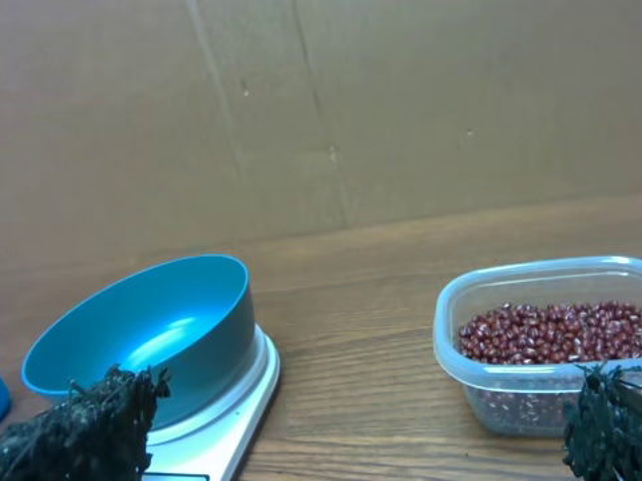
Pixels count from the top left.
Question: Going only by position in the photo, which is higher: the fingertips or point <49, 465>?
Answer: The fingertips

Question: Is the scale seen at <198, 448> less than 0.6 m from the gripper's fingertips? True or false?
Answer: True

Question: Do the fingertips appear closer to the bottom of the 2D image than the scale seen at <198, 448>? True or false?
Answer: False

